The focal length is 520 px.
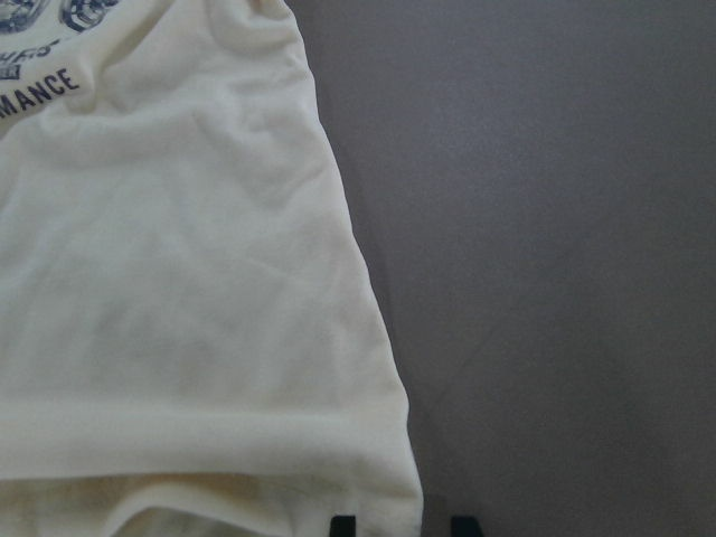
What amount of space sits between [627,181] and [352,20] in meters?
0.148

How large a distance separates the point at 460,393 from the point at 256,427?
0.070m

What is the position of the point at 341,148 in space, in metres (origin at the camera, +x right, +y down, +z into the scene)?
(-0.008, -0.051, 0.223)

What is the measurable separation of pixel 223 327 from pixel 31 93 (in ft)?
0.473

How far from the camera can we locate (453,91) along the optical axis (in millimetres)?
233

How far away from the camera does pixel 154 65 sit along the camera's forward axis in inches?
9.31

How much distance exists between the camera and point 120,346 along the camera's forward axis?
188mm

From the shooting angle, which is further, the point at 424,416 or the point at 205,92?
the point at 205,92

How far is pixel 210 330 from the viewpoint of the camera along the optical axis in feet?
0.618

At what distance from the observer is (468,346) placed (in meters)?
0.187

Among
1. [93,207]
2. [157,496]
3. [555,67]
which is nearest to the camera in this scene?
[157,496]

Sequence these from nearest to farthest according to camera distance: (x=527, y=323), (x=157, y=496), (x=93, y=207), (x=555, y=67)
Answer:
(x=157, y=496) → (x=527, y=323) → (x=93, y=207) → (x=555, y=67)

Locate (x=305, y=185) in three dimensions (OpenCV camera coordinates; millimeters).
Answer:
(-22, -33, 209)

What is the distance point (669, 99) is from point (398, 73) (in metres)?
0.119

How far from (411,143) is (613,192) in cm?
8.5

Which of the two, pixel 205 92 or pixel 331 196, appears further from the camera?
pixel 205 92

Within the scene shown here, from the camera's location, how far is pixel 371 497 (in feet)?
0.531

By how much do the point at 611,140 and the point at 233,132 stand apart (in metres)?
0.160

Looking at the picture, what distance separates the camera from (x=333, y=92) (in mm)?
236

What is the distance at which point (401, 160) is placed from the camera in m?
0.219

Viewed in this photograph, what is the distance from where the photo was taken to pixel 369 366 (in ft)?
0.590

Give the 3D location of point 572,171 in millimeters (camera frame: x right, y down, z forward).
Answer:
(88, -39, 213)
